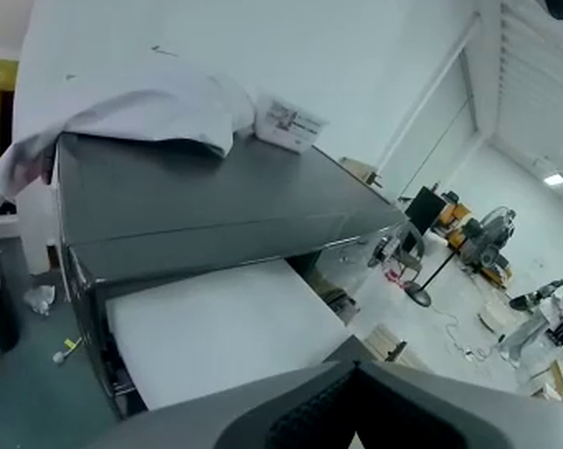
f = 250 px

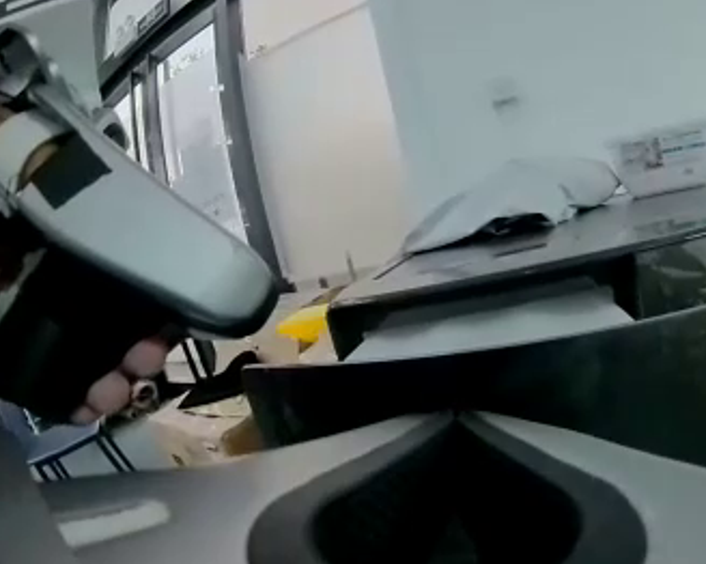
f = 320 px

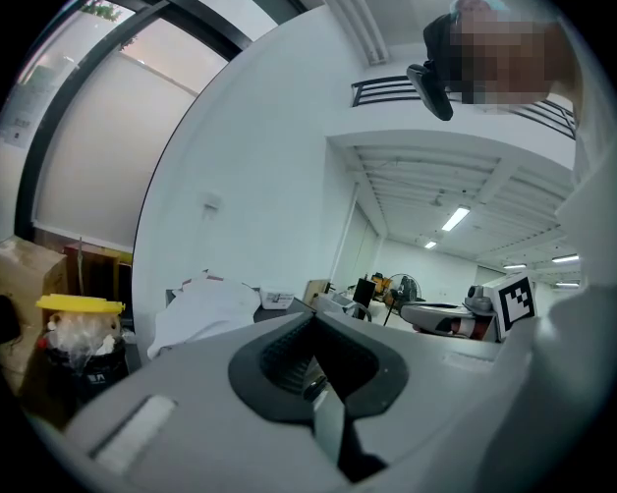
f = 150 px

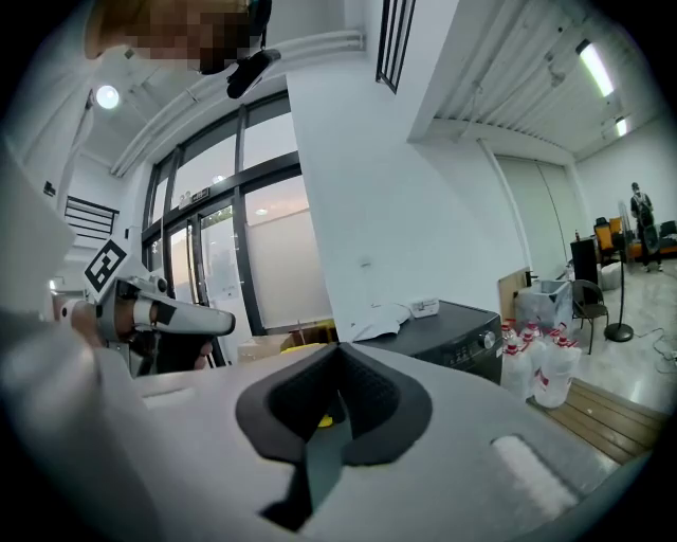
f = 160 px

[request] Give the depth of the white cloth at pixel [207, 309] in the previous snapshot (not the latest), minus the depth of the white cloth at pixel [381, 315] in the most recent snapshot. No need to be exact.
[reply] -14 inches
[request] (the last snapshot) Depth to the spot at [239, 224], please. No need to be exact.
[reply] approx. 70 inches
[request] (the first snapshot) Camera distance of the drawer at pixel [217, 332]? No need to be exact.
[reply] approx. 7 inches
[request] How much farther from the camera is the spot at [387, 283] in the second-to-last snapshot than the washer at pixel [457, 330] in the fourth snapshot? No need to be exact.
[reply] 172 inches
